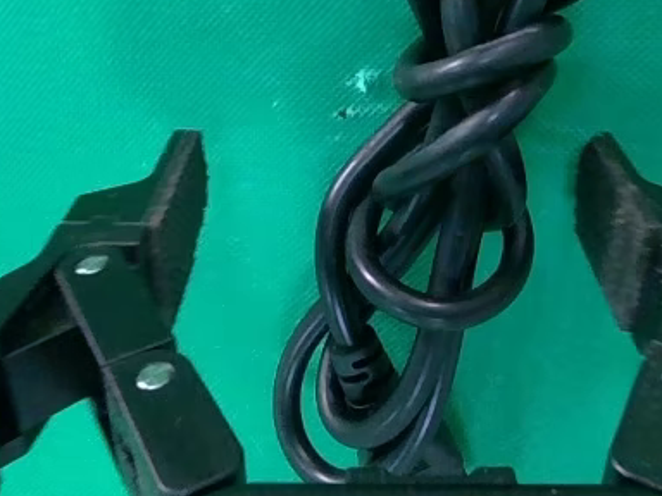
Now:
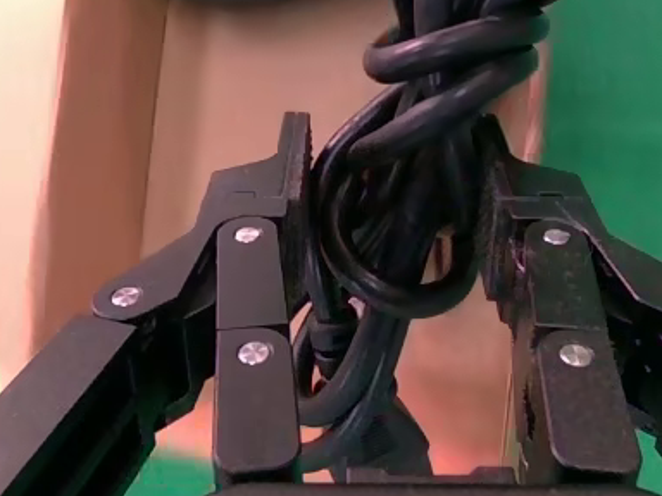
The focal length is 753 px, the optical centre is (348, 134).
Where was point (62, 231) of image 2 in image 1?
out of view
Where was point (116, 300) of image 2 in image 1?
on the gripper
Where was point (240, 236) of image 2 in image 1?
on the gripper
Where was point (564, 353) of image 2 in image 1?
on the gripper
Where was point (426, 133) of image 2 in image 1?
moved
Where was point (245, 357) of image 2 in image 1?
on the gripper
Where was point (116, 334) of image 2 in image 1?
on the gripper
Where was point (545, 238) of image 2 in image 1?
on the gripper
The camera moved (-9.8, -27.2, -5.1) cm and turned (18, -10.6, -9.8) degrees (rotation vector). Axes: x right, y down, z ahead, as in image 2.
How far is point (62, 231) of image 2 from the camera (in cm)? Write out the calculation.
In image 1: out of view, so can't triangulate
Depth ~ 28.8 cm
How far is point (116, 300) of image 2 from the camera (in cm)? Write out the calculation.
In image 1: it moves with the camera, so can't triangulate
Depth ~ 10.7 cm
